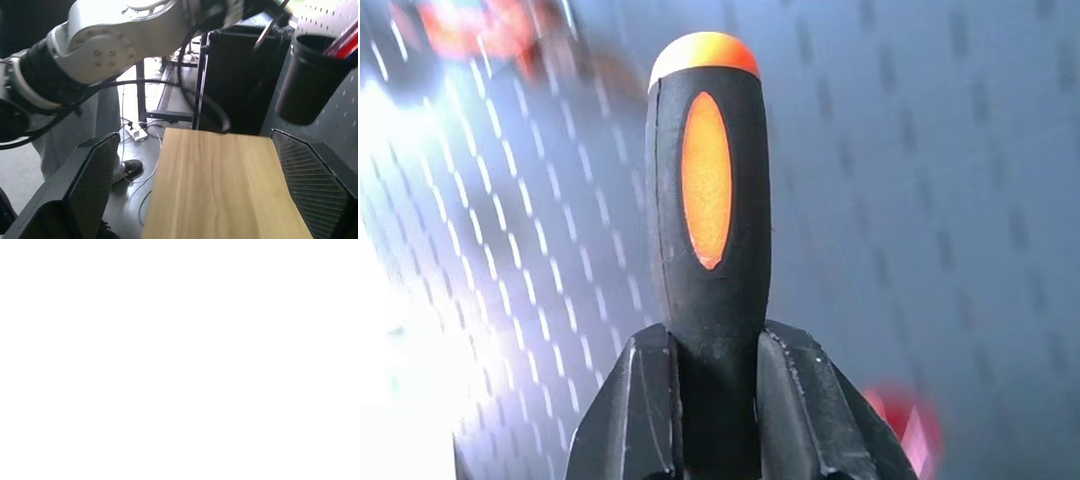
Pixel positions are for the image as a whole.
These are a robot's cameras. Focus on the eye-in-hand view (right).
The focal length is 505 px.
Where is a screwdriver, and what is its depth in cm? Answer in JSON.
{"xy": [706, 231], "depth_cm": 8.9}
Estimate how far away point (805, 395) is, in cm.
7.3
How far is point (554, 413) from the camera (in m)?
0.33
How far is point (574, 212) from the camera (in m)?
0.28
